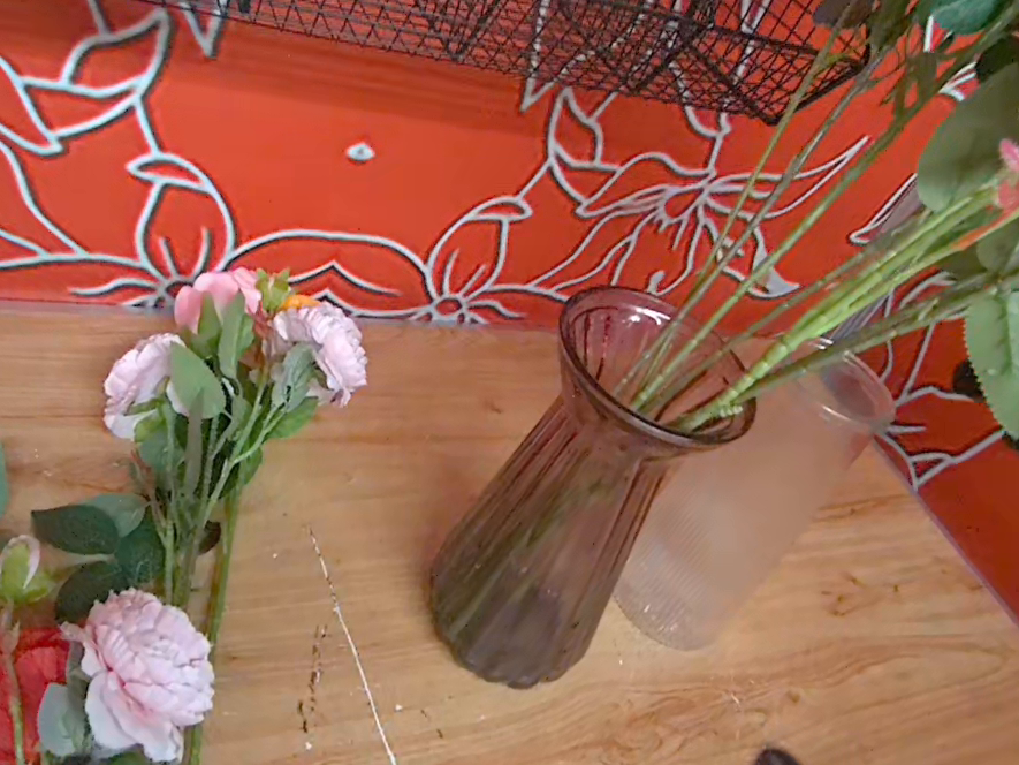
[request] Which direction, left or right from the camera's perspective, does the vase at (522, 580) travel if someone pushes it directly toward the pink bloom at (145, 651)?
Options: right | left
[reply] left
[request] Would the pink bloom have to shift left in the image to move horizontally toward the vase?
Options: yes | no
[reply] no
